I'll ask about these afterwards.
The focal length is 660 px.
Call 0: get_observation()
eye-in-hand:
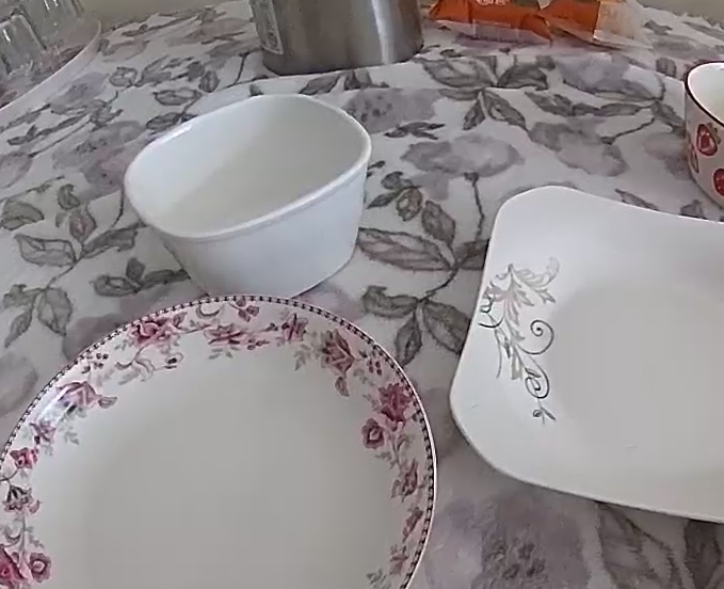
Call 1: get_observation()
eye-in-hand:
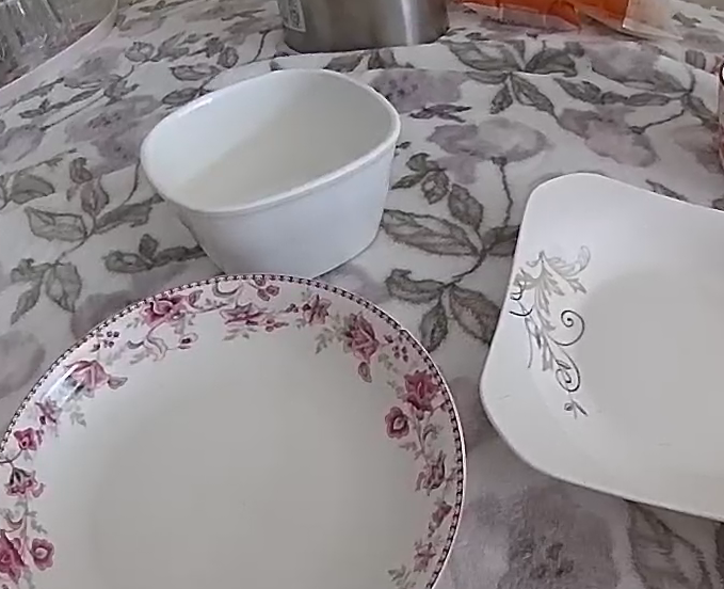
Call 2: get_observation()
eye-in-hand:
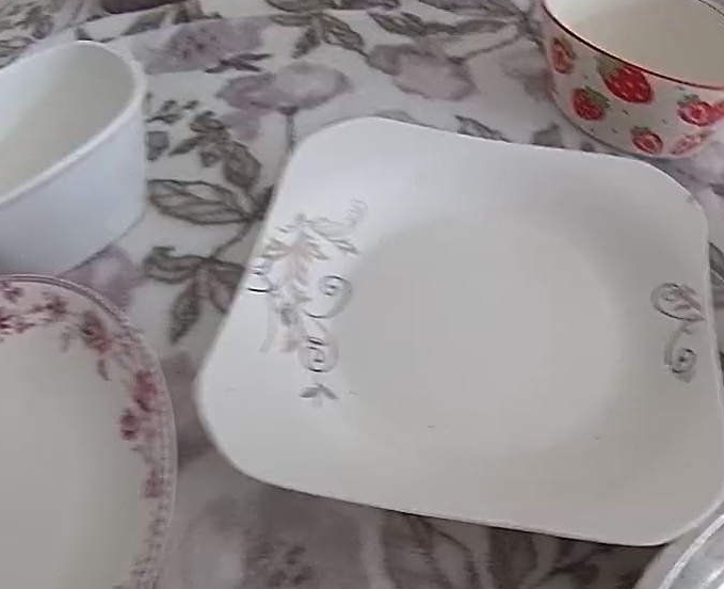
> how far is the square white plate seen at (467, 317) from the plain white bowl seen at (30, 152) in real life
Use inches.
Around 9.1 in.
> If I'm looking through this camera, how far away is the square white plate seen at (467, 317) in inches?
Around 9.4 in.
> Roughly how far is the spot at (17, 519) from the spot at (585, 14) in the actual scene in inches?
Around 14.0 in.
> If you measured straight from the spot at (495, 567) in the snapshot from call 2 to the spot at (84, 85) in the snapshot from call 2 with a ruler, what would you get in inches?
Around 10.8 in.
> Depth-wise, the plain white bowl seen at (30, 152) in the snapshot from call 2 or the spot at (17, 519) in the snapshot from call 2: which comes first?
The spot at (17, 519) in the snapshot from call 2.
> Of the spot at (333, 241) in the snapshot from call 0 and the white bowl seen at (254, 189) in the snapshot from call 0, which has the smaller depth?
The spot at (333, 241) in the snapshot from call 0.
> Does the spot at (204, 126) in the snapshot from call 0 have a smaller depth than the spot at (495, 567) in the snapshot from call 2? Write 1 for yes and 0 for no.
0
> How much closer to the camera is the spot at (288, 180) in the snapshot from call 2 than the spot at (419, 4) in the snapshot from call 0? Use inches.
11.1 in.
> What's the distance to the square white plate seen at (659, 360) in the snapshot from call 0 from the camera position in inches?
Around 10.3 in.
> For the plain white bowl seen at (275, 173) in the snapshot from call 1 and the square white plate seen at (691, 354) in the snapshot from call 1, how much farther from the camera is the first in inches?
Around 4.2 in.
